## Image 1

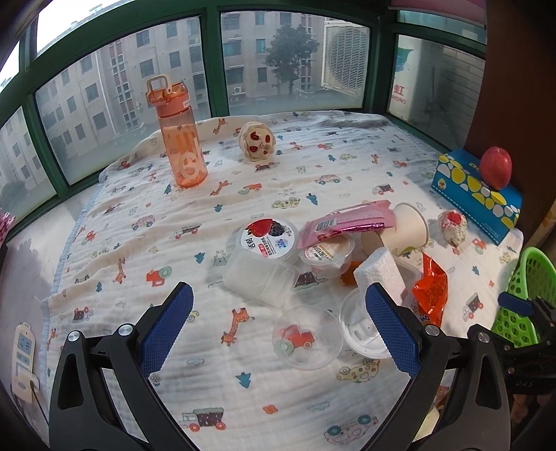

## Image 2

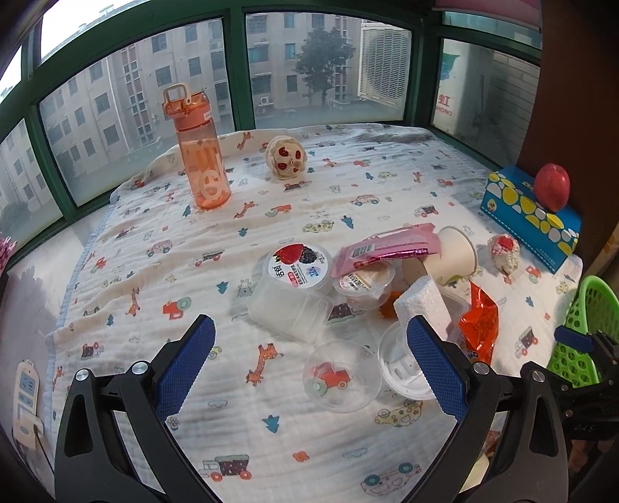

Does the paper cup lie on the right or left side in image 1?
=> right
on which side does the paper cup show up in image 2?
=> right
